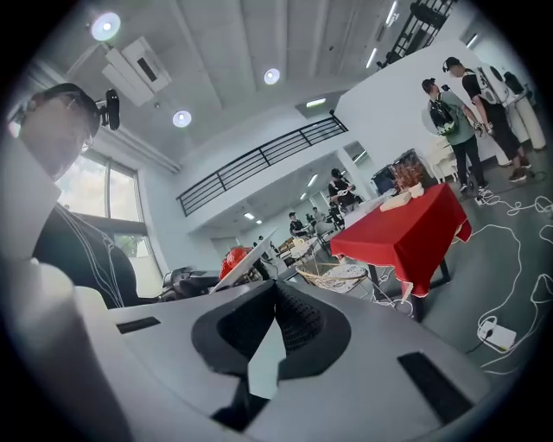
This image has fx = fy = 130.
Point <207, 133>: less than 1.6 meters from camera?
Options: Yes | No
No
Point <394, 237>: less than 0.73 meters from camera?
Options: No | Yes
Yes
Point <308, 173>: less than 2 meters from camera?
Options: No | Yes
No
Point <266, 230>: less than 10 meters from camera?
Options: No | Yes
Yes
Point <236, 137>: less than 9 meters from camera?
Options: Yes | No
Yes
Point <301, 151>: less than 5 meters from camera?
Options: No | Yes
Yes
